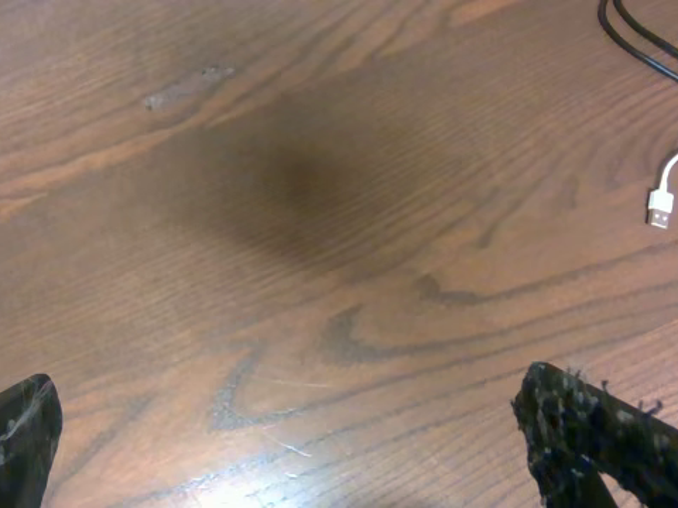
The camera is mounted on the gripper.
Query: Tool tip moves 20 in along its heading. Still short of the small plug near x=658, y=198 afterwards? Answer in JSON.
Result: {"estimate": false}
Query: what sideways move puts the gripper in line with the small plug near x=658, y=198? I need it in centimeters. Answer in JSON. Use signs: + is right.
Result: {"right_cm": 27.5}
